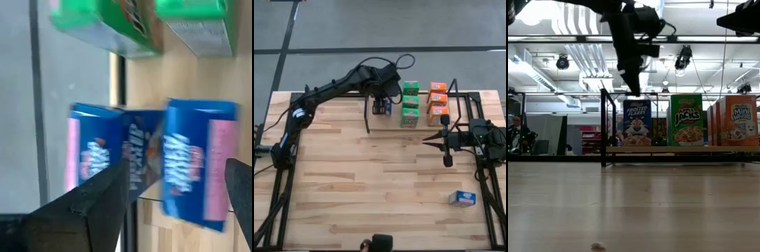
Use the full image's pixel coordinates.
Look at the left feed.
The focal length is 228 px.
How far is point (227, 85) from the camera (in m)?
0.234
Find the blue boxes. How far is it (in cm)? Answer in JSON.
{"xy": [201, 161], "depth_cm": 12.4}
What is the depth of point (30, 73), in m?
1.554
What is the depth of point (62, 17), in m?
0.151
